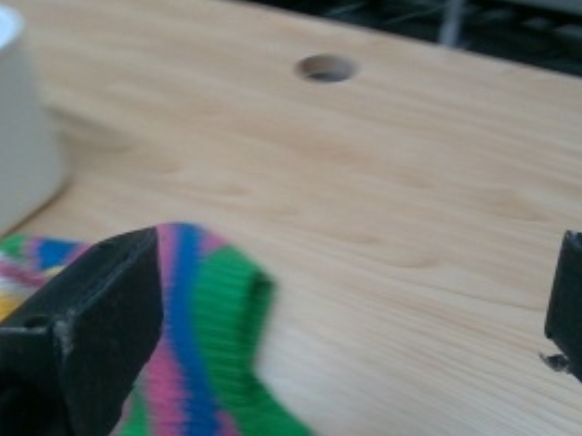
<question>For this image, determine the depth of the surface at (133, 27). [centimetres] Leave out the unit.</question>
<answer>47.0</answer>
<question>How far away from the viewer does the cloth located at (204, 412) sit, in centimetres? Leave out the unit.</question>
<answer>16.5</answer>
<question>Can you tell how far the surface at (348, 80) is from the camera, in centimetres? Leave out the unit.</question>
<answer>39.3</answer>
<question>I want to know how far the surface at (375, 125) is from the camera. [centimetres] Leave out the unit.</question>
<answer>34.6</answer>
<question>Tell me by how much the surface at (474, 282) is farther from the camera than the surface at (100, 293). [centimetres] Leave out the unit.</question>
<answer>17.2</answer>
